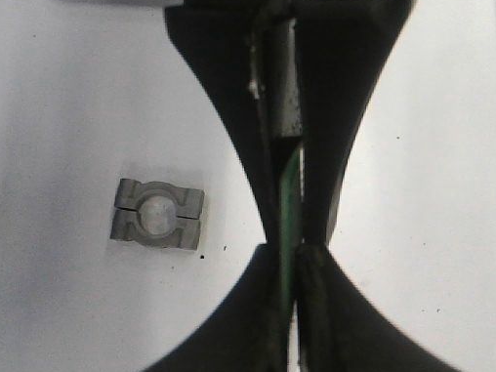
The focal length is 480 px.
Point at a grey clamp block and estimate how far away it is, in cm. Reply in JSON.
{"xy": [157, 213], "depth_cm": 30.3}
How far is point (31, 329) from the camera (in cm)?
28.7
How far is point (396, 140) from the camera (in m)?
0.33
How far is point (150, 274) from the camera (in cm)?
29.7
